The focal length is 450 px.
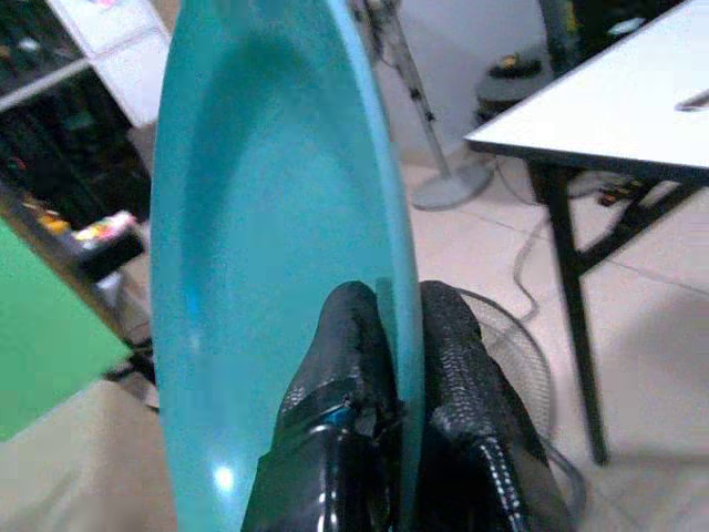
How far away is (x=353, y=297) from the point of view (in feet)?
0.271

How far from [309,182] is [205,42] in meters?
0.060

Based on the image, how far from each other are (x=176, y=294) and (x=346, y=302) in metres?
0.145

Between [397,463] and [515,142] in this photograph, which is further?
[515,142]

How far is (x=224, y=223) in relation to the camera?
0.177 m

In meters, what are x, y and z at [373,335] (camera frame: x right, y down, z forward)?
(0.003, 0.012, 0.072)

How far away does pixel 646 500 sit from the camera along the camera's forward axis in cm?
80.9

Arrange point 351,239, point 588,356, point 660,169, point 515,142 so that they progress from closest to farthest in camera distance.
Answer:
1. point 351,239
2. point 660,169
3. point 515,142
4. point 588,356

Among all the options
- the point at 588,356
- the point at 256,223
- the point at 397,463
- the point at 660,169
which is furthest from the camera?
the point at 588,356

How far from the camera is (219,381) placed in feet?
0.626

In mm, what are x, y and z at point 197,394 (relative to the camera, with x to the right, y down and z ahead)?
(-68, 59, 196)

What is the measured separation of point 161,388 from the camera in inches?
7.97

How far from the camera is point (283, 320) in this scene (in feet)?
0.477

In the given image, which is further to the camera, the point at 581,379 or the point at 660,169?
the point at 581,379

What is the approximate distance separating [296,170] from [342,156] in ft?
0.083

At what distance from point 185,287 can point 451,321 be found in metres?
0.157

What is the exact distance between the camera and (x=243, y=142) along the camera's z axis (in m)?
0.152

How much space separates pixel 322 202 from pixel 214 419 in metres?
0.121

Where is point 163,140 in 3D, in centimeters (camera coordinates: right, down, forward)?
(-7.3, -4.6, 17.3)

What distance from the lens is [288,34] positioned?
110 millimetres

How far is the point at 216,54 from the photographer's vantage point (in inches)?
5.51

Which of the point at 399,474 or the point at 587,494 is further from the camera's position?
the point at 587,494
